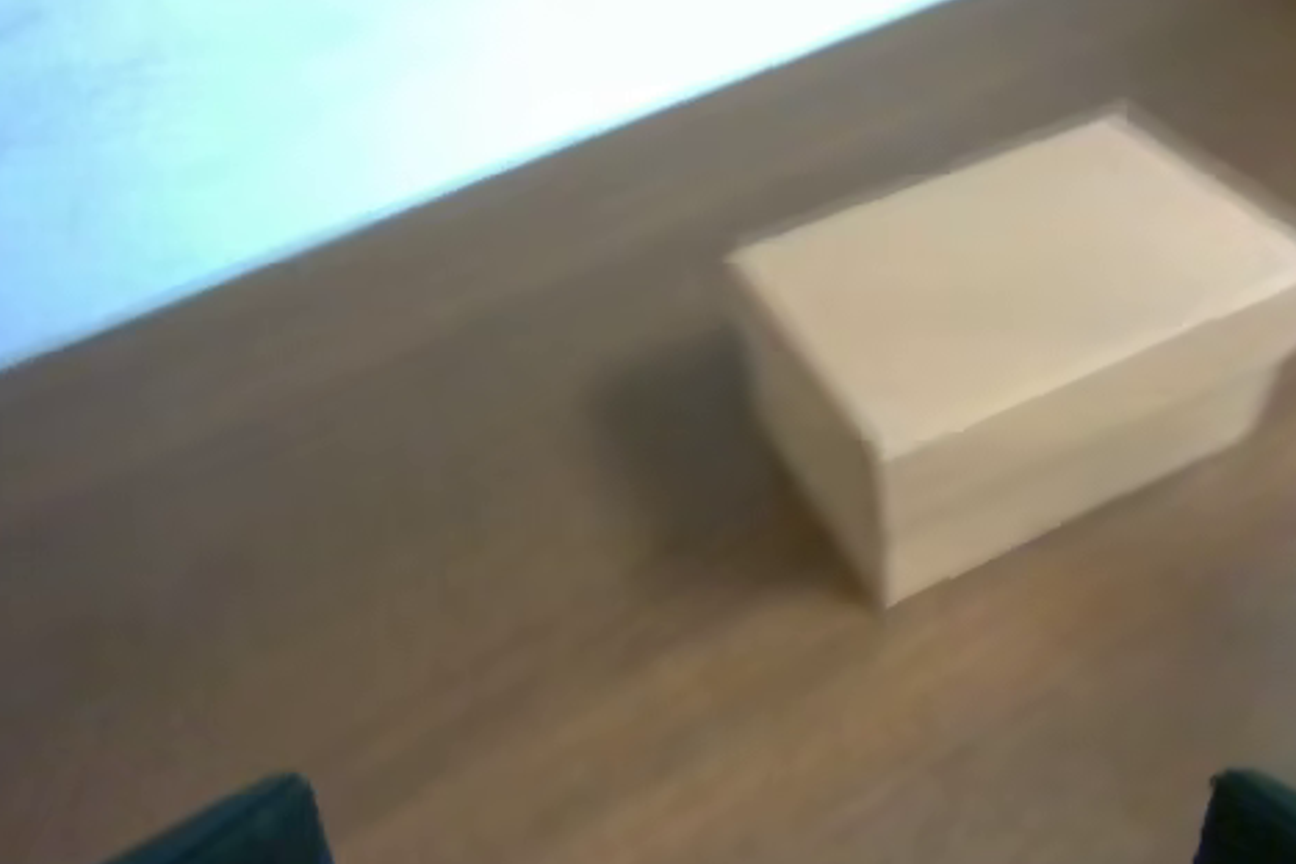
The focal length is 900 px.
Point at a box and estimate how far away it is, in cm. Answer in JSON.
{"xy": [1028, 325], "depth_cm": 32.7}
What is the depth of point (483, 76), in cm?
59.7
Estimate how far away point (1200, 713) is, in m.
0.334
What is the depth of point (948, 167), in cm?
57.7
